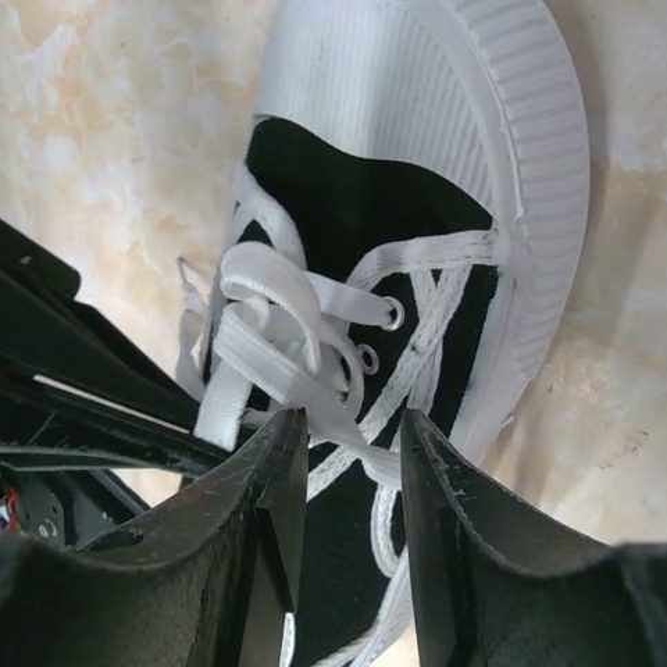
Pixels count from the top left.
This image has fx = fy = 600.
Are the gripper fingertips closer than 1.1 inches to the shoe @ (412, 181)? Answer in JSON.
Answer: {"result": false}
